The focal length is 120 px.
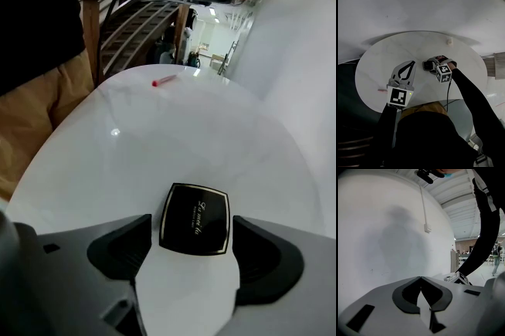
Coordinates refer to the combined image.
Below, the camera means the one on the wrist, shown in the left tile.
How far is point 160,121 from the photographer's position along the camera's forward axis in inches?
8.27

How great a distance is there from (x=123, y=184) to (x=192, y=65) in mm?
3966

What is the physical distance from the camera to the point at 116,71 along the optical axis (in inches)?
41.10

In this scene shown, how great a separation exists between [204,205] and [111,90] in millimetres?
341

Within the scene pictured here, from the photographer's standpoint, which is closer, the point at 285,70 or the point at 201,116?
the point at 201,116

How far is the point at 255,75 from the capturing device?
2.041 ft

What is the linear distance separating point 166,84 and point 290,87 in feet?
1.64

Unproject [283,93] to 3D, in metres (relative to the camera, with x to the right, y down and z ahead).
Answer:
(0.482, -0.327, 0.291)

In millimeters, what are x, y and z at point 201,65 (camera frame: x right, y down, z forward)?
(978, -3537, 3079)

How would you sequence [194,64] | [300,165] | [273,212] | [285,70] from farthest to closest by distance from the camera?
[194,64] > [285,70] > [300,165] > [273,212]

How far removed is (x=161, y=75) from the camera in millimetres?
322

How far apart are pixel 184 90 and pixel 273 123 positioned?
0.948 ft

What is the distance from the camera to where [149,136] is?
0.19 meters

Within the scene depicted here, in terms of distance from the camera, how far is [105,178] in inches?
6.02

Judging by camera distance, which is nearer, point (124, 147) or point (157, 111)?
point (124, 147)

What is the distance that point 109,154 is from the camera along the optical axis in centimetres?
17.2

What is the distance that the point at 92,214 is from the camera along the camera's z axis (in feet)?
0.42
